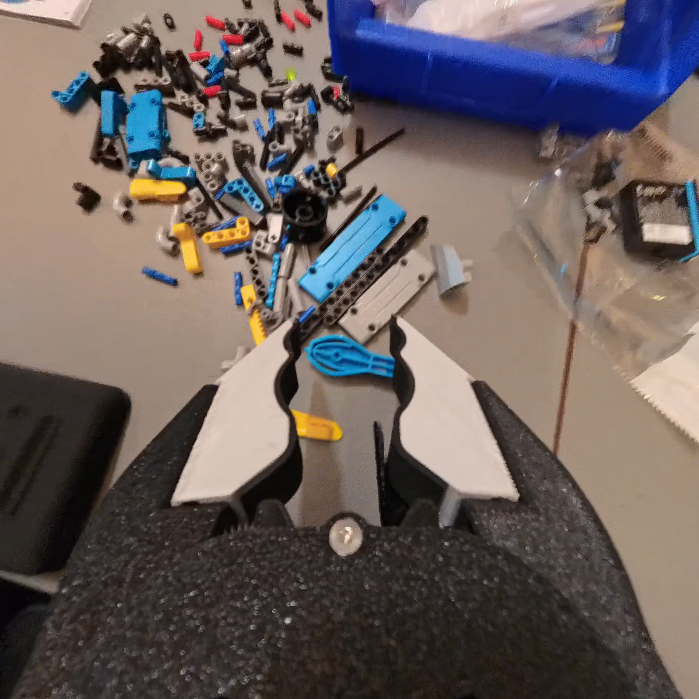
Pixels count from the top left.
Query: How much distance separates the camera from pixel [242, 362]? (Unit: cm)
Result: About 10.1 cm
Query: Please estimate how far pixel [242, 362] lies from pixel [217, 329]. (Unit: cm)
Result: About 11.0 cm
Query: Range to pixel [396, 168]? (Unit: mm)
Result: About 219 mm
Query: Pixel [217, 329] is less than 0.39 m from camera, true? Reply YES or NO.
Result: YES
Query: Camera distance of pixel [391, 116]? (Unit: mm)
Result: About 227 mm
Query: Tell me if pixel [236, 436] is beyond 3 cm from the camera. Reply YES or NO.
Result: YES
